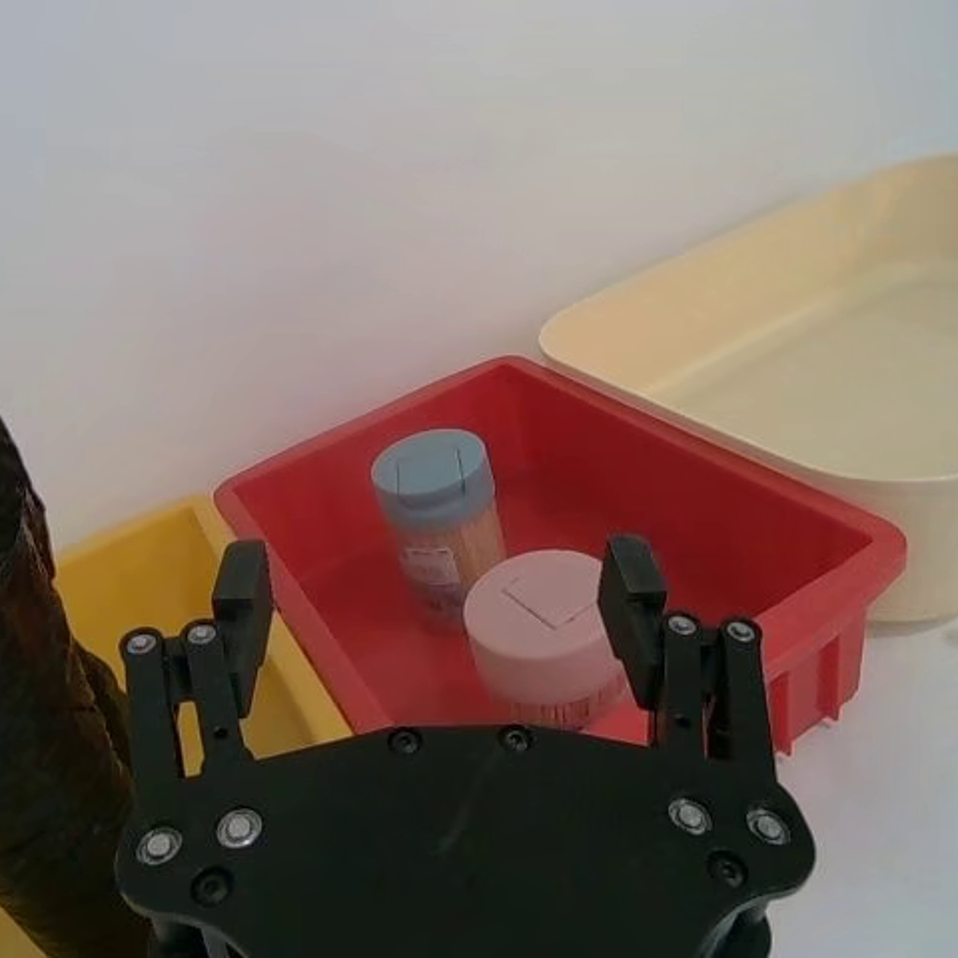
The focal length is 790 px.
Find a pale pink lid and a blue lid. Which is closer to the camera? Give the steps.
Pale pink lid: pixel (537, 637), depth ≈ 23.1 cm
Blue lid: pixel (432, 478), depth ≈ 32.2 cm
Depths: 23.1 < 32.2
Closer: pale pink lid
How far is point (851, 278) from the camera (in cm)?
53.8
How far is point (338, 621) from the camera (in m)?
0.38
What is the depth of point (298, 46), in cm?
39.4
